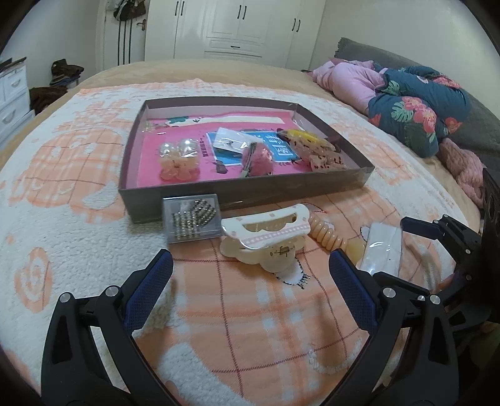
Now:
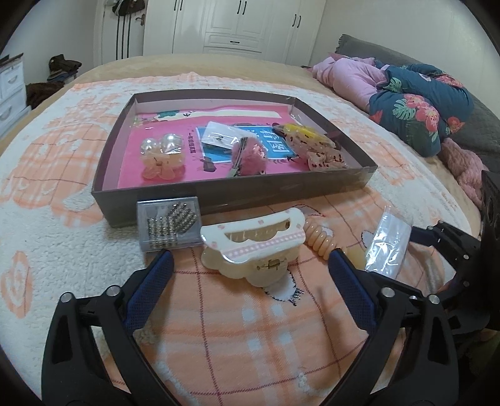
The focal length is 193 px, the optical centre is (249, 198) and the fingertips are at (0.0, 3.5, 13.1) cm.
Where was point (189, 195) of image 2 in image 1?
[208, 192]
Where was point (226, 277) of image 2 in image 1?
[242, 263]
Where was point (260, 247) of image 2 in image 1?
[273, 236]
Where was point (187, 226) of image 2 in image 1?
[207, 220]
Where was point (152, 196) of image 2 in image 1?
[175, 193]
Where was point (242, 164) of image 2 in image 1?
[252, 166]
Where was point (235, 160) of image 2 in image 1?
[245, 163]
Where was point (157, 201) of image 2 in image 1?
[180, 198]
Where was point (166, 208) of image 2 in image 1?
[188, 204]
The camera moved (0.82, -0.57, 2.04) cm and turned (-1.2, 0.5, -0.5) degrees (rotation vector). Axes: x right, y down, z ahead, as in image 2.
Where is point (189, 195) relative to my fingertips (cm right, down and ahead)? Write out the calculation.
Same point in image 1: (208, 192)
Lens distortion: too large to triangulate
Estimated depth: about 12.9 cm
Right of the camera: about -4.2 cm
Down from the camera: about -0.3 cm
From the fingertips = (right, down, depth) - fingertips = (-4.2, -0.3, 12.9) - (0.0, 3.5, 13.1) = (-4.2, -3.8, -0.2) cm
If I closed now, would that point be between the fingertips? no
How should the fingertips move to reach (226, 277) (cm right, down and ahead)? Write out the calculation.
Same point in image 1: (242, 263)
Lens distortion: too large to triangulate
Estimated depth: about 11.8 cm
Right of the camera: about -1.5 cm
Down from the camera: about 5.1 cm
From the fingertips = (right, down, depth) - fingertips = (-1.5, 5.1, 11.8) - (0.0, 3.5, 13.1) = (-1.5, 1.6, -1.3) cm
If I closed now, would that point be between the fingertips? maybe
